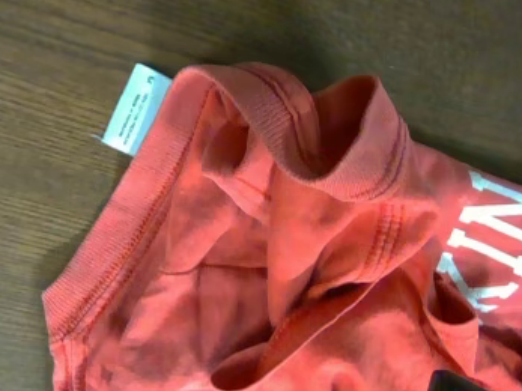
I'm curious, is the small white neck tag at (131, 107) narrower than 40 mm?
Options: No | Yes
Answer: Yes
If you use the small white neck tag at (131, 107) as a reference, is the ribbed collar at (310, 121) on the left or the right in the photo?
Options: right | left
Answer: right
